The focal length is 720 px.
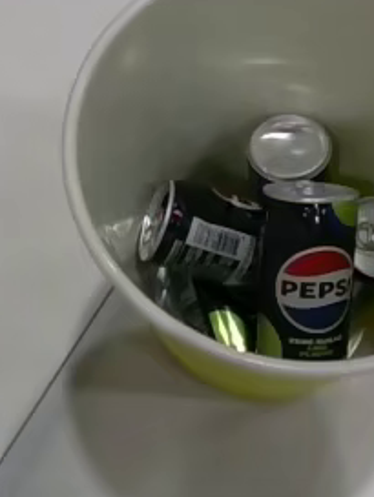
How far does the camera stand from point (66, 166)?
30.3cm

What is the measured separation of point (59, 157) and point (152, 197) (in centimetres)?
17.1

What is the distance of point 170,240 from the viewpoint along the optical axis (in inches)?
15.23

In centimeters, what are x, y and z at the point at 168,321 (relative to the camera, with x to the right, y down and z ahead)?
(-0.7, 2.8, 28.0)

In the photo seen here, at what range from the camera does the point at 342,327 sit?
1.217 ft

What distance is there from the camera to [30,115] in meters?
0.572

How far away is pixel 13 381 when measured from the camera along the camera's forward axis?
19.61 inches

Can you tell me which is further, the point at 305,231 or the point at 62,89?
the point at 62,89

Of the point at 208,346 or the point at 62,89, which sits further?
the point at 62,89

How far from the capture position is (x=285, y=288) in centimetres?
37.0

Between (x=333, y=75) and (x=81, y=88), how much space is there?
163 mm

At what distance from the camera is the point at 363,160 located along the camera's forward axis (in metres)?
0.437

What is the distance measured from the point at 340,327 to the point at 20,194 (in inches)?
11.07

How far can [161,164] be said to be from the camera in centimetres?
42.0

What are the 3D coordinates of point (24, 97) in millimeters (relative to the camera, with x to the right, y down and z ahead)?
(-126, -119, 577)

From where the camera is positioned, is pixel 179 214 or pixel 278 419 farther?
pixel 278 419

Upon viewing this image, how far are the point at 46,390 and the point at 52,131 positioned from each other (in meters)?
0.199
